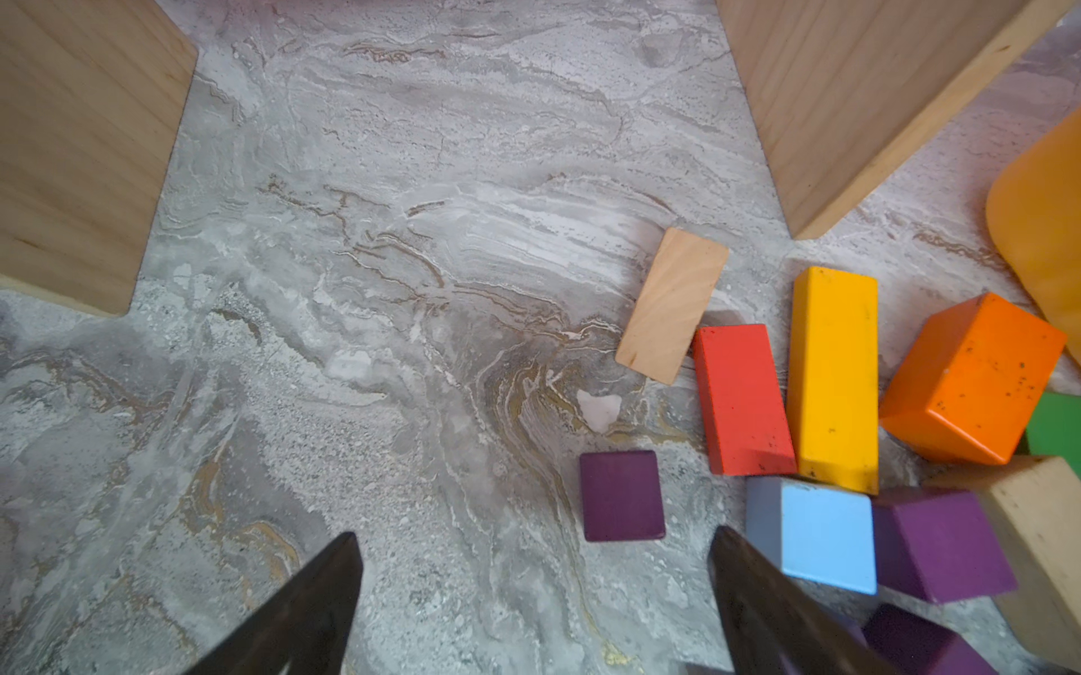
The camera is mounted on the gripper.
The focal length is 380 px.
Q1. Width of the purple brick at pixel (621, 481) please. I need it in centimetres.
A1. roughly 2.9 cm

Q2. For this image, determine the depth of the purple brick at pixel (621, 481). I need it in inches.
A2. Roughly 5.6 in from the viewpoint.

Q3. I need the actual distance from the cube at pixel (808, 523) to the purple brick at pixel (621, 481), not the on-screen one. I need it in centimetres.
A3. My estimate is 6.6 cm.

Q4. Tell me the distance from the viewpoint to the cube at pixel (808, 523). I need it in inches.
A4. 5.3 in or so.

